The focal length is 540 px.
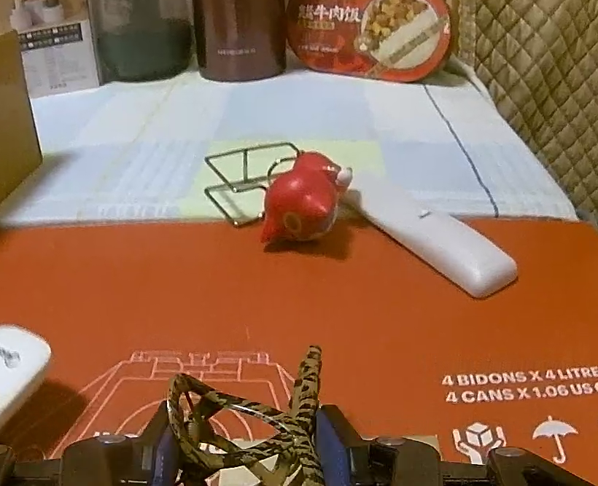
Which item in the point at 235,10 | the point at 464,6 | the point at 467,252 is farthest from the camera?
the point at 464,6

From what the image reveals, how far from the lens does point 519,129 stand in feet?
2.32

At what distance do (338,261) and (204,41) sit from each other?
41.7 cm

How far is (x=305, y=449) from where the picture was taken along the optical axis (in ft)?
0.41

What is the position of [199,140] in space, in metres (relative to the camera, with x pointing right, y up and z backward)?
(-0.089, 0.093, -0.484)

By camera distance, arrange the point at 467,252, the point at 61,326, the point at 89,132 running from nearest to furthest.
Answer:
the point at 61,326, the point at 467,252, the point at 89,132

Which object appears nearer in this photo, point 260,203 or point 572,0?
point 260,203

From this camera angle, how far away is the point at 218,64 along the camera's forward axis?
0.63m

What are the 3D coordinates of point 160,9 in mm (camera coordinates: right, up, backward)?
(-166, 294, -620)

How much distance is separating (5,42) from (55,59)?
0.824 ft

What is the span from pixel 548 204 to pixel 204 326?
27.0 cm

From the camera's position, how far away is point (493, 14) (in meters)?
0.65

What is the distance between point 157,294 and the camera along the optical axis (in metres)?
0.30

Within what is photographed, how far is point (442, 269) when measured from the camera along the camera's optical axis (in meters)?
0.31

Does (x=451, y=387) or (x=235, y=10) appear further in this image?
(x=235, y=10)

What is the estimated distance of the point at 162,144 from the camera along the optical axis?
0.48 meters

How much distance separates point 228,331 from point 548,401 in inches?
6.38

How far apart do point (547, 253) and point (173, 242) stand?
24.5 centimetres

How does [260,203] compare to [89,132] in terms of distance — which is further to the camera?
[89,132]

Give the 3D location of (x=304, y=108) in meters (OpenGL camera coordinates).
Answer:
(0.007, 0.137, -0.547)

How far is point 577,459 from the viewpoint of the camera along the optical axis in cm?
19.9

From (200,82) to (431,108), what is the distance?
10.88 inches

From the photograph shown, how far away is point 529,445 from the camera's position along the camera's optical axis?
0.21 meters
